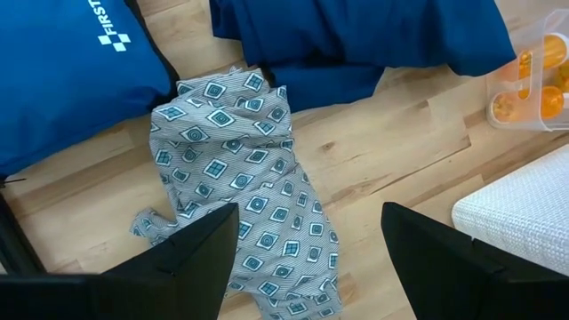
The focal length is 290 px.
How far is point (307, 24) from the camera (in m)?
0.291
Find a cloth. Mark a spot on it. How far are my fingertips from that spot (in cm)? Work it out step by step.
Where the fingertips would meet: pixel (313, 213), depth ≈ 11.0 cm
Cloth: pixel (326, 43), depth ≈ 30.3 cm
Forward = object depth − fingertip depth = 30.3 − 11.0 = 19.3 cm
Right of the fingertips ≈ 3.2 cm
Down from the fingertips ≈ -14.5 cm
Total distance = √(forward² + right² + down²) = √(19.3² + 3.2² + (-14.5)²) = 24.4 cm
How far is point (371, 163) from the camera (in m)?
0.390
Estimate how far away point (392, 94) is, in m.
0.387
